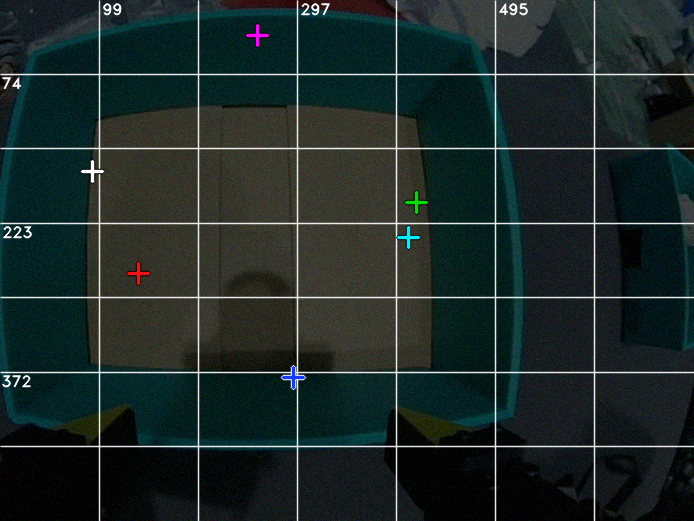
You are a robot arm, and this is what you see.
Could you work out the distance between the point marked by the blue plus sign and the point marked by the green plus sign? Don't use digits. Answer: Twenty-one centimetres.
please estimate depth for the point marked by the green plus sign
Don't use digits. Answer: Thirty-six centimetres.
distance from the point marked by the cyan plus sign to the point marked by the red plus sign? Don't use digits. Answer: Twenty-seven centimetres.
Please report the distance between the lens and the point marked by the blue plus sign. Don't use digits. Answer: Thirty centimetres.
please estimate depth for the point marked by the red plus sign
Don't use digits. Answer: Twenty-nine centimetres.
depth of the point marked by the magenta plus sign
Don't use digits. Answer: Twenty-two centimetres.
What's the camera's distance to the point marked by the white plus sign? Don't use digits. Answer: Twenty-eight centimetres.
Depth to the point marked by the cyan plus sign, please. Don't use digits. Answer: Thirty-five centimetres.
